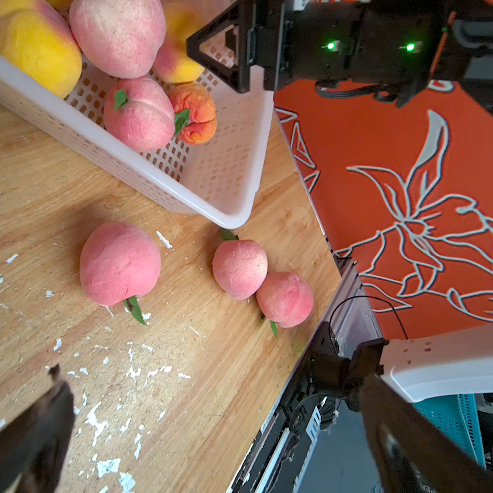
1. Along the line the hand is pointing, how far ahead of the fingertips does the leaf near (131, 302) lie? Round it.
About 15 cm, forward only.
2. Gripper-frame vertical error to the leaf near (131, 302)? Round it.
The TCP, moving up or down in the gripper frame to center on the leaf near (131, 302), needs to go 8 cm down.
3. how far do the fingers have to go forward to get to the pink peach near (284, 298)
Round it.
25 cm along the approach axis.
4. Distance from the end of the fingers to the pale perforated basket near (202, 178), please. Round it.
30 cm.
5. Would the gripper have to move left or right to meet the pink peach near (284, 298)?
Should be right.
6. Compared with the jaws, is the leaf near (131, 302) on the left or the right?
Looks like left.
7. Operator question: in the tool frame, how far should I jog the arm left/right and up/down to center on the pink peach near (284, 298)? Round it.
Shift 11 cm to the right and 16 cm down.
